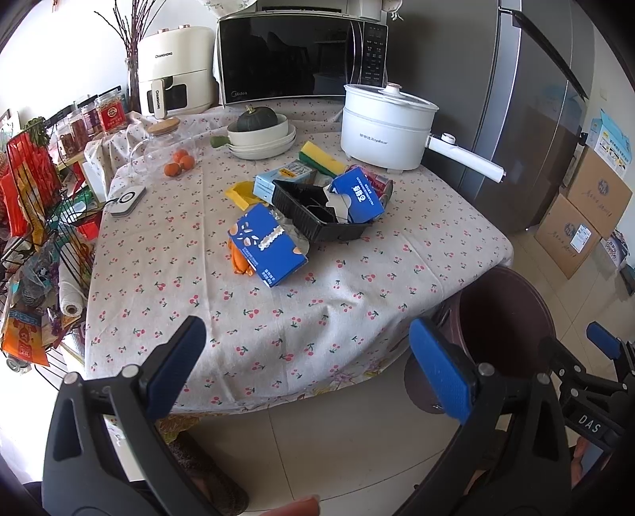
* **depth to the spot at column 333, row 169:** 0.41 metres
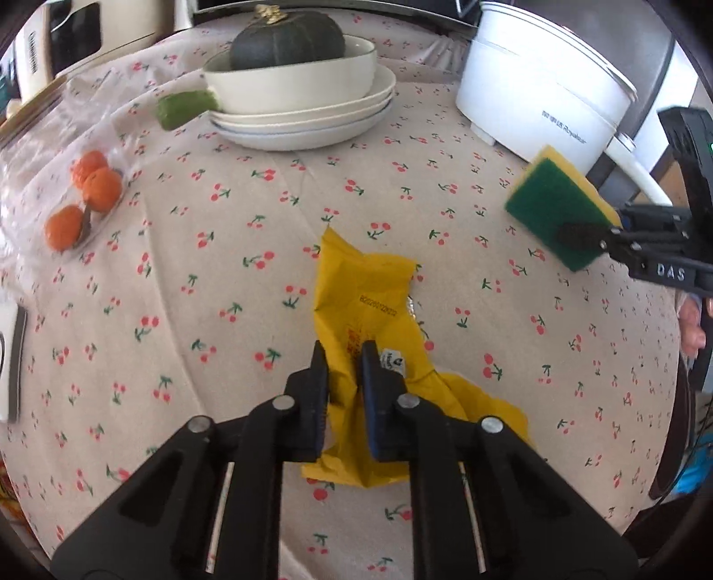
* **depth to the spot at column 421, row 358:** 0.12 metres
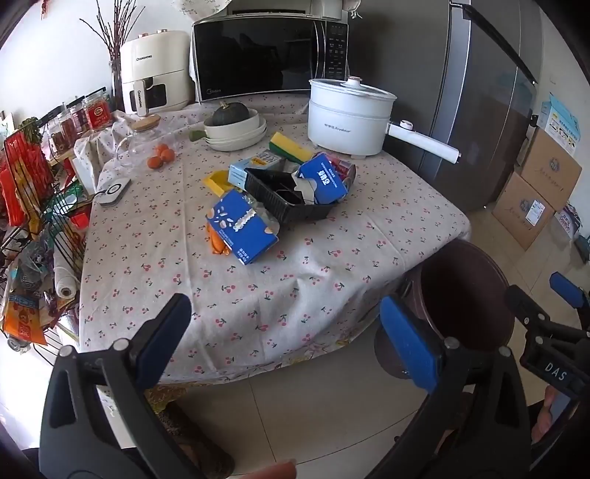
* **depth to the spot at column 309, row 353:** 0.38 metres
